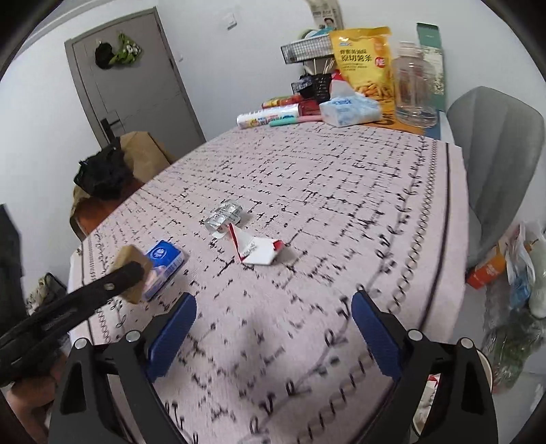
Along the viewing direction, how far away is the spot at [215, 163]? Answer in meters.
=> Around 0.444 m
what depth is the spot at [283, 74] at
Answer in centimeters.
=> Around 89.7 cm
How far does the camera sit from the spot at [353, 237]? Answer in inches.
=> Around 7.8 in
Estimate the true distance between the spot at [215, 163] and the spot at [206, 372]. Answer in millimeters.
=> Around 417 mm
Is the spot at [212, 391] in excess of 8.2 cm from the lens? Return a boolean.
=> True
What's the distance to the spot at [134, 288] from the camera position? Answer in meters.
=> Around 0.148 m
